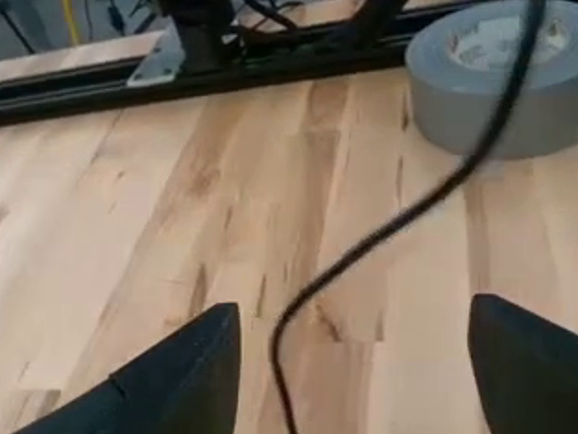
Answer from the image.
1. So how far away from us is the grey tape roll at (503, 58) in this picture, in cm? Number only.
39.6
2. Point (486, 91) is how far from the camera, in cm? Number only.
37.0
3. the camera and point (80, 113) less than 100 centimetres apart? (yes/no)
yes
